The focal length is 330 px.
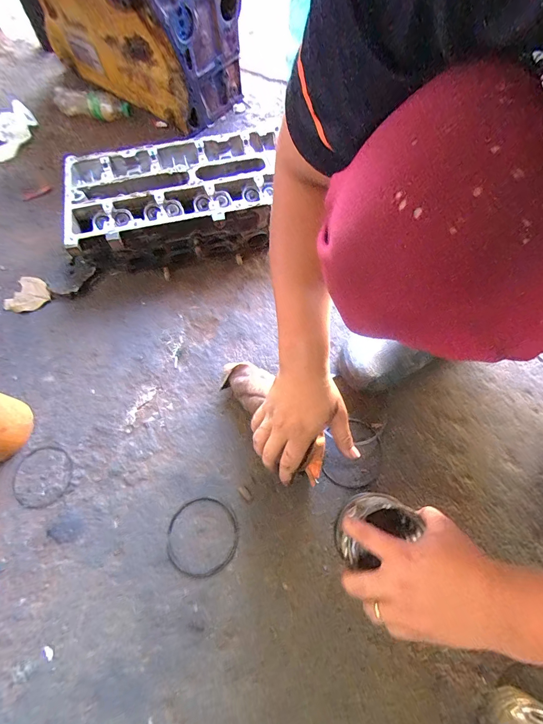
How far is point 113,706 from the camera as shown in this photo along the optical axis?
38.5 cm

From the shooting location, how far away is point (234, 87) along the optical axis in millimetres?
800

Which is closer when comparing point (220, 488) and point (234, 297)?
point (220, 488)

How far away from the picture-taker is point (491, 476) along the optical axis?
1.576 ft

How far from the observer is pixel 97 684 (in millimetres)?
392

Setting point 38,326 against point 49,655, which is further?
point 38,326

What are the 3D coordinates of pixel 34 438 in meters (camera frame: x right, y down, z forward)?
(-0.373, 0.121, 0.510)

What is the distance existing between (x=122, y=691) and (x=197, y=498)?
224 mm

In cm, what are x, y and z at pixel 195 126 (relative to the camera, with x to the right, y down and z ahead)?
(-18.3, -56.5, 77.8)

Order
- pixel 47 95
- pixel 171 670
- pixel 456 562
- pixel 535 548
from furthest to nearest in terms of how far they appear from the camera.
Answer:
pixel 47 95
pixel 535 548
pixel 171 670
pixel 456 562

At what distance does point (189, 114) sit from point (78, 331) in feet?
1.871

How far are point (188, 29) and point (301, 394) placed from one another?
0.761 meters

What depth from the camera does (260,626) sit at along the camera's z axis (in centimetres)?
41.1

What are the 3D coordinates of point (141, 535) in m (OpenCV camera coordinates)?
(-0.182, 0.243, 0.455)

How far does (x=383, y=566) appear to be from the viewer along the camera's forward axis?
31.9 centimetres

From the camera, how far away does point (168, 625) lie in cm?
41.4

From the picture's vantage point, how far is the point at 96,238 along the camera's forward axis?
528mm

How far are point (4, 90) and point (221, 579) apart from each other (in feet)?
4.427

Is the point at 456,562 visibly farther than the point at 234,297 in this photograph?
No

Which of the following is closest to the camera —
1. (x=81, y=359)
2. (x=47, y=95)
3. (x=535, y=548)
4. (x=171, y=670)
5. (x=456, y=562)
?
(x=456, y=562)

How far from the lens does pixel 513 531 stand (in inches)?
17.80

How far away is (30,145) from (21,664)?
105.5 cm

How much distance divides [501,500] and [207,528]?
1.380ft
